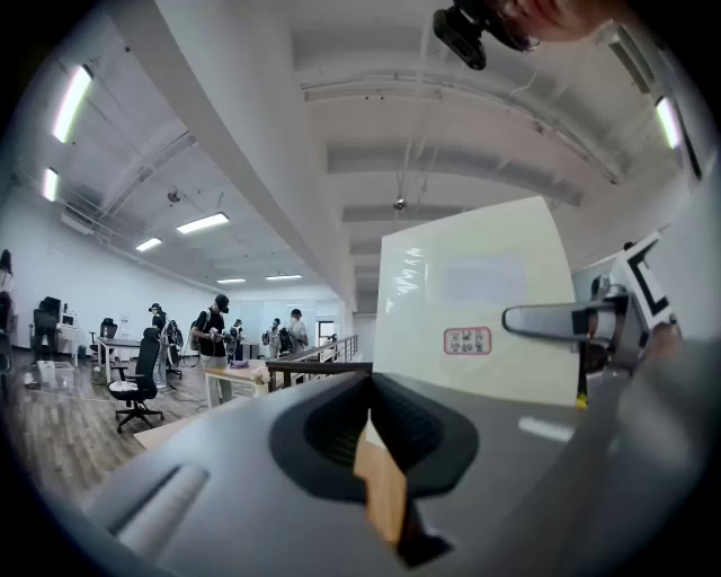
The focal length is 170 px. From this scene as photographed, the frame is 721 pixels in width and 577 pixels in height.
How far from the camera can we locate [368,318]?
698.7 cm

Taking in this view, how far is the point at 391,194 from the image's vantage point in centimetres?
303.8

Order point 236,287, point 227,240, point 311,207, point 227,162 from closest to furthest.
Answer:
point 227,162, point 311,207, point 227,240, point 236,287

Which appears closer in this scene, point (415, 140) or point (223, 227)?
point (415, 140)

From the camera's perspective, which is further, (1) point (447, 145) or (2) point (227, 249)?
(2) point (227, 249)

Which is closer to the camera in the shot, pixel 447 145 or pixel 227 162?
pixel 227 162

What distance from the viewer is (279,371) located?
111.2cm

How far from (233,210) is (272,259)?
2.502m

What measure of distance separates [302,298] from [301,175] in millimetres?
4854

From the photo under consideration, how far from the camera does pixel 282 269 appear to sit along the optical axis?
5.691 meters

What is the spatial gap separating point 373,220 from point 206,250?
5204 millimetres

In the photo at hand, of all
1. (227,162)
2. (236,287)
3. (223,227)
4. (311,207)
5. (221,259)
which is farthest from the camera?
(236,287)

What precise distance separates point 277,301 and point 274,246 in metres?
2.181

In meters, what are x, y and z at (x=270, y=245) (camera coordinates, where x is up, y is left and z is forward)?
(1.229, 2.649, 4.459)

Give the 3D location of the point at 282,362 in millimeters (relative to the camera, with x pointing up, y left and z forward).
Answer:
(-556, 603, 1137)

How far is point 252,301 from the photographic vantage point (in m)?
5.789

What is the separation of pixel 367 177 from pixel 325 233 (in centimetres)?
126.4

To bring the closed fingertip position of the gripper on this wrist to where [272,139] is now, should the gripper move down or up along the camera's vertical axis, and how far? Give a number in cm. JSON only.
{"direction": "up", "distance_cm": 110.1}

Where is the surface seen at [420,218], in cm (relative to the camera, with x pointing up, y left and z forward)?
(155.6, -128.1, 352.2)

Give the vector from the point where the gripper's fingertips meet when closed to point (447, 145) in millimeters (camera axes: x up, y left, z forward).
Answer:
(2140, -1233, 1800)

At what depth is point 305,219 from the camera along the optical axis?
1.698m

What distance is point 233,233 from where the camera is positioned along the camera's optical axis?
12.013 feet

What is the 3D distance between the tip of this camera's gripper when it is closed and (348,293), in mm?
4822

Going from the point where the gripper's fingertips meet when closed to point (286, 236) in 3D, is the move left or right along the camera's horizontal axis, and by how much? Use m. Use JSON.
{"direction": "left", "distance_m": 0.772}

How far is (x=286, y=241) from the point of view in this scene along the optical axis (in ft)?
5.526

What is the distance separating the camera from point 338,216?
3.303 m

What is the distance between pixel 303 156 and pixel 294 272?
485.6 cm
